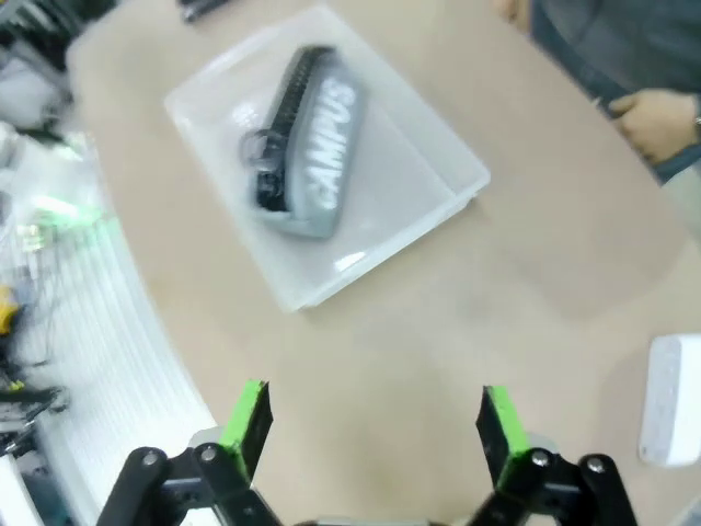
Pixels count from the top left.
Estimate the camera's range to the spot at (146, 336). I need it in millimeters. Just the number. 577
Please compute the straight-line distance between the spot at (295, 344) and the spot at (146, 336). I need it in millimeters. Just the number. 328
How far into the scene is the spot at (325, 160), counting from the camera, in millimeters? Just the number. 388
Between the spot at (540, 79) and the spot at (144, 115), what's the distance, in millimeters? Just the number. 547
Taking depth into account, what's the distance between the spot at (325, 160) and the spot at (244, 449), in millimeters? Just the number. 327
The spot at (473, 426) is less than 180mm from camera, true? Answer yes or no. no
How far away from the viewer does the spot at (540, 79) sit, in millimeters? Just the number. 420
